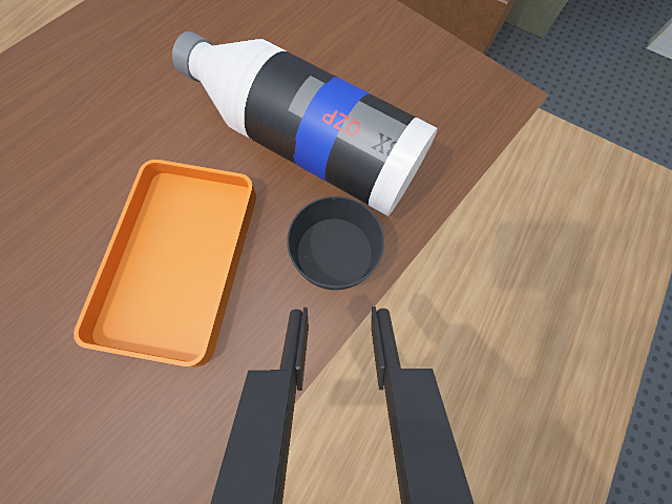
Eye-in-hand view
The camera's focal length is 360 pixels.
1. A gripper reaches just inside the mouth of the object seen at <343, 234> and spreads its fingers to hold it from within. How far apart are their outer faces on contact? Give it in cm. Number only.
6.0
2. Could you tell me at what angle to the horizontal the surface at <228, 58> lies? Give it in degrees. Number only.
30
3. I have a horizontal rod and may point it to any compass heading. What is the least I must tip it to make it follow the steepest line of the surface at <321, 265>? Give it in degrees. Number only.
0
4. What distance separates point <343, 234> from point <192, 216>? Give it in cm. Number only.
10.9
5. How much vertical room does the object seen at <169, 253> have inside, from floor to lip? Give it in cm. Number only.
1.4
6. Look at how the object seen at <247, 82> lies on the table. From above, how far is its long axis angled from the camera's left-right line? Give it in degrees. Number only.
32
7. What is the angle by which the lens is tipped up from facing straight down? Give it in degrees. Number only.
19
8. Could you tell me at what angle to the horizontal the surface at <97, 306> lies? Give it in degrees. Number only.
89
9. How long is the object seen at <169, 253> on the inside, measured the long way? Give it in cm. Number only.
12.7
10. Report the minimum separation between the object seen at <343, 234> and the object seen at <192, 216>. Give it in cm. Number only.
3.4
